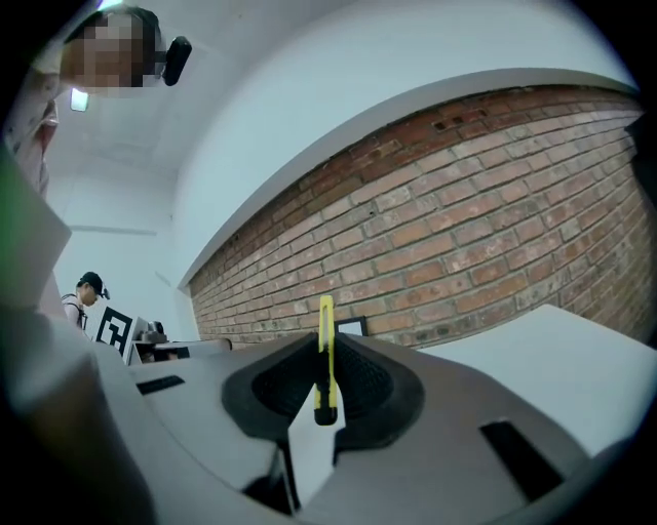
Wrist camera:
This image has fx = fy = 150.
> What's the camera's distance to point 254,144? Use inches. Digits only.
21.9
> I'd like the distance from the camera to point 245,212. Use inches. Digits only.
25.0
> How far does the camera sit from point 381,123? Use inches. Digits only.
14.7
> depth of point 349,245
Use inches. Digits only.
19.6
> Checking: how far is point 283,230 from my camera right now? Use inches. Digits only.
25.2
